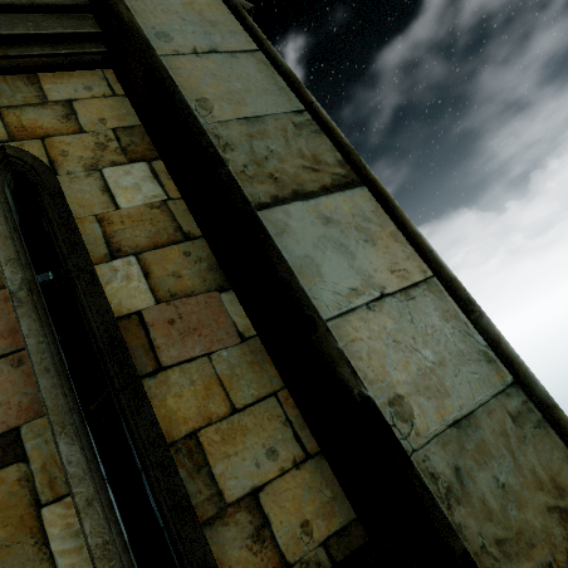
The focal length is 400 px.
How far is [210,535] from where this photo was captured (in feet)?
4.91

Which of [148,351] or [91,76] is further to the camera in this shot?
[91,76]

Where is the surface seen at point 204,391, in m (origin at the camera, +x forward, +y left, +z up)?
(1.78, 0.36, -0.49)

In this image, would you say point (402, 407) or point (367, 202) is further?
point (367, 202)

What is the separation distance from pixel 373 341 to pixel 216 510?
0.91 m

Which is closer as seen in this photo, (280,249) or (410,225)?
(280,249)

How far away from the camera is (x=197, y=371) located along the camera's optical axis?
1.82 meters

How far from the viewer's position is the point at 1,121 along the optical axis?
2238mm

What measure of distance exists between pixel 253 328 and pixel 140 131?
1493 millimetres

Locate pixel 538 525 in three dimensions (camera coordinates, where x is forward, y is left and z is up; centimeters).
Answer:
(136, -84, -80)

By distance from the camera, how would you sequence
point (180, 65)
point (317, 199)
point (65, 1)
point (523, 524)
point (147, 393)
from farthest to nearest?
point (65, 1), point (180, 65), point (317, 199), point (147, 393), point (523, 524)

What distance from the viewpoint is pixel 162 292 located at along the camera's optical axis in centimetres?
198

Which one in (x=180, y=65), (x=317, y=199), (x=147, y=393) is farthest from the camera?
(x=180, y=65)

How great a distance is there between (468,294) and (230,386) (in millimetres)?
1120

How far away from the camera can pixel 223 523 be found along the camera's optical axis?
153 cm

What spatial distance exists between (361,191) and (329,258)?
1.57 ft

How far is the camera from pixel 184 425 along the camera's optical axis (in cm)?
168

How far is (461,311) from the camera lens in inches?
69.9

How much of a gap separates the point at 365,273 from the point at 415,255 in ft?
1.00

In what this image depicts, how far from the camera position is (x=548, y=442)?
5.09 ft

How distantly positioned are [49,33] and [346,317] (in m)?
2.61

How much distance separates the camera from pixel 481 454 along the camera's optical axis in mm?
1438

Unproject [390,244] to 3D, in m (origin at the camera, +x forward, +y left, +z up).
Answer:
(1.86, -0.47, 0.17)
